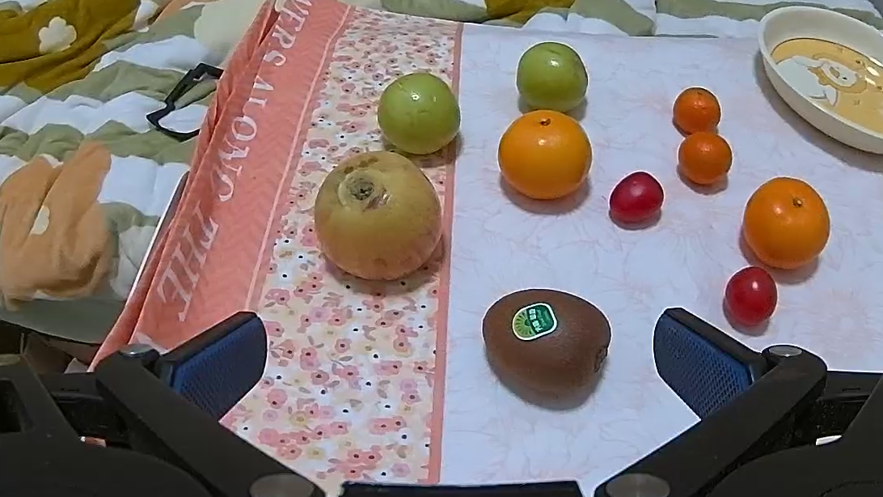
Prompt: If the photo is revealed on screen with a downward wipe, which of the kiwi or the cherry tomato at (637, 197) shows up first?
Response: the cherry tomato

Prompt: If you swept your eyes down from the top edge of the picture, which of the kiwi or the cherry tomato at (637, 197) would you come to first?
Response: the cherry tomato

